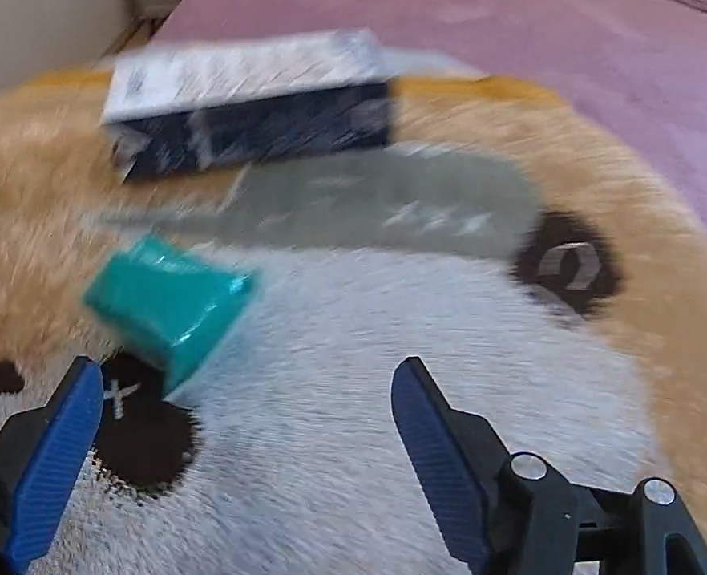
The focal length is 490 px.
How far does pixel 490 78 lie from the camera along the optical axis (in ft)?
0.91

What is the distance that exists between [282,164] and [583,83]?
0.68 m

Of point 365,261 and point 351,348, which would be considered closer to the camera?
point 351,348

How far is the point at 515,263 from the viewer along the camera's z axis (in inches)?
7.86

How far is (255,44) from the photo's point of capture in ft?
0.73

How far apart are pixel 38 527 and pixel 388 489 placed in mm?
107

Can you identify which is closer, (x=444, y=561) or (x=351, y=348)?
(x=444, y=561)

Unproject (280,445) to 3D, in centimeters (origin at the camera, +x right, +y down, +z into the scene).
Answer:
(-2.2, 5.2, 15.5)

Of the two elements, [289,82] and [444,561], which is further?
[289,82]

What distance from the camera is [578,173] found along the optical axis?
0.23 meters

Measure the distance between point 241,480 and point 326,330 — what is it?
0.06 meters

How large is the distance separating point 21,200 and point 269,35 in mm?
632

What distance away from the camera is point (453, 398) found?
0.17 m

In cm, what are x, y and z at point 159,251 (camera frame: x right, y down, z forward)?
(-6.8, -1.2, 16.6)

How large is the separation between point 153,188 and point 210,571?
16.6 cm

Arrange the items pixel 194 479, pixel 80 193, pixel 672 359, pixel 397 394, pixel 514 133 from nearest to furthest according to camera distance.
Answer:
pixel 397 394
pixel 194 479
pixel 672 359
pixel 80 193
pixel 514 133

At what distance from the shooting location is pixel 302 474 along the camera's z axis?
0.492 ft

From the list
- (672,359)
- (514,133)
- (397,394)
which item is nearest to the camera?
(397,394)

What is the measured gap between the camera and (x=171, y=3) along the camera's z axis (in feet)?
5.48

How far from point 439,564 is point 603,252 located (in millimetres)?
145

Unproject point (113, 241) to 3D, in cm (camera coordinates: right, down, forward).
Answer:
(-10.3, -1.9, 19.6)

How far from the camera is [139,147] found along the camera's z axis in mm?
196

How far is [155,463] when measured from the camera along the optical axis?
0.15 metres
